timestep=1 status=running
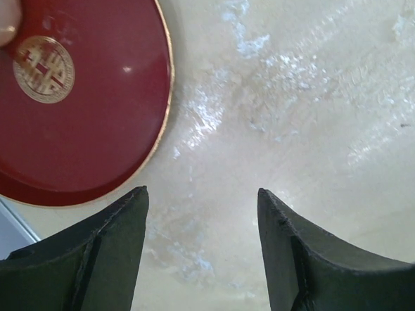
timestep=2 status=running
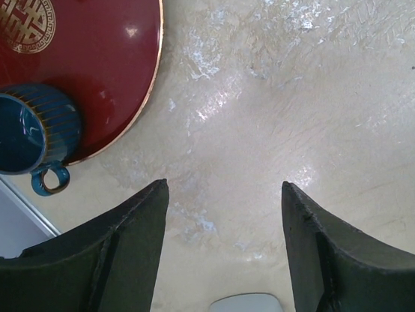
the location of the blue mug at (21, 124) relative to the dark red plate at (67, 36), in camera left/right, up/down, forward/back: 0.06 m to the left, 0.08 m down and 0.02 m forward
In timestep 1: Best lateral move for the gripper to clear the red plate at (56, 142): right.
